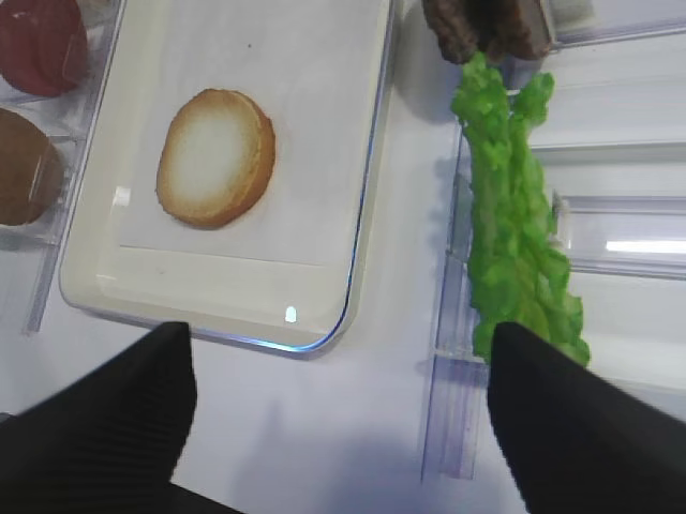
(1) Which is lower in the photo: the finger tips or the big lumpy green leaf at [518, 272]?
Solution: the finger tips
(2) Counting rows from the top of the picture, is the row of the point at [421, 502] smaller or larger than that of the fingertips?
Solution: larger
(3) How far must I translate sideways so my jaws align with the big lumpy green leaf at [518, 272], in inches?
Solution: right: 2 inches
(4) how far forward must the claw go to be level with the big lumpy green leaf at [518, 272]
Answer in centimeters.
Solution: around 4 centimeters
